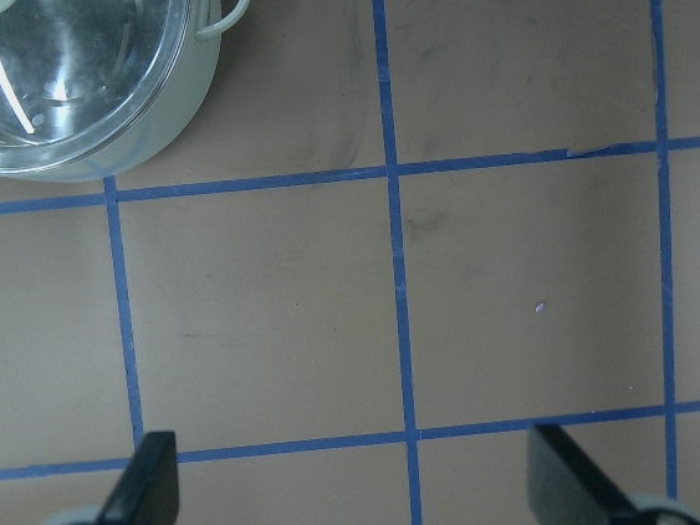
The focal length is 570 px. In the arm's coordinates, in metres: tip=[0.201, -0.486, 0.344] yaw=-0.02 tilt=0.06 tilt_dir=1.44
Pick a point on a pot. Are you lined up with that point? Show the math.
Pot: pixel (62, 45)
Where the gripper would land: (318, 278)
Offset right in the picture: about -0.185 m
Offset up in the picture: about 0.184 m
Picture right, in the arm's axes = (cos(yaw), sin(yaw)) = (cos(-0.02), sin(-0.02)) = (1.000, -0.020)
Picture up, in the arm's axes = (-sin(yaw), cos(yaw)) = (0.020, 1.000)
Move = offset right * picture right + offset up * picture up = -0.185 * (1.000, -0.020) + 0.184 * (0.020, 1.000) = (-0.181, 0.188) m
Target = tip + move = (0.201, -0.486) + (-0.181, 0.188) = (0.020, -0.298) m
Distance to move = sqrt((-0.181)^2 + 0.188^2) = 0.261 m
Lined up (within 0.02 m)? 0.261 >= 0.02, so no
